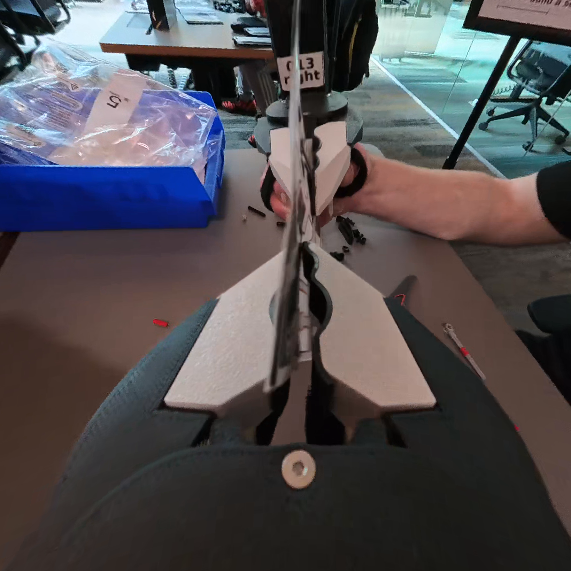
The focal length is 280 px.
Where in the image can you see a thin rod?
(462,349)

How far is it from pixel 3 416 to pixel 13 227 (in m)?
0.25

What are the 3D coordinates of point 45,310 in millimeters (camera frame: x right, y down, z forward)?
(-258, 25, 321)

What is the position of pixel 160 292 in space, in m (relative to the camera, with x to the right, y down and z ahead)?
(-0.144, 0.007, 0.337)

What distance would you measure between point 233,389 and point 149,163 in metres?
0.38

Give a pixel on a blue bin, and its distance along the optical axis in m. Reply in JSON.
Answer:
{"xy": [93, 193], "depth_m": 0.340}

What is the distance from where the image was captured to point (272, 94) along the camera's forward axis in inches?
64.50

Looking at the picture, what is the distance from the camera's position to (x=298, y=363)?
0.908ft

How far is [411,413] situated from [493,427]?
0.02 meters

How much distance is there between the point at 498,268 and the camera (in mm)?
1370

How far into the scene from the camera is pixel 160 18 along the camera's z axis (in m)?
1.27

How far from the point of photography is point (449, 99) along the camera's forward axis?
8.794 ft

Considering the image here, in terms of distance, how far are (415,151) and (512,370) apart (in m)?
2.21

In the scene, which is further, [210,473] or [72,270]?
[72,270]

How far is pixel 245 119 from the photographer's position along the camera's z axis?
2.20 m

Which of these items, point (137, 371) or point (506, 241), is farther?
point (506, 241)

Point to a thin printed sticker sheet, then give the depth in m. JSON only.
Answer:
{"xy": [297, 143], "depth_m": 0.127}

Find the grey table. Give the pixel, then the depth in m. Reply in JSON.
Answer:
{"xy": [112, 284], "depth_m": 0.342}

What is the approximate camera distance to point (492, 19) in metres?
0.59

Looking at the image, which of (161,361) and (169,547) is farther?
(161,361)

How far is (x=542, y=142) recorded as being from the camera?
2.19 metres
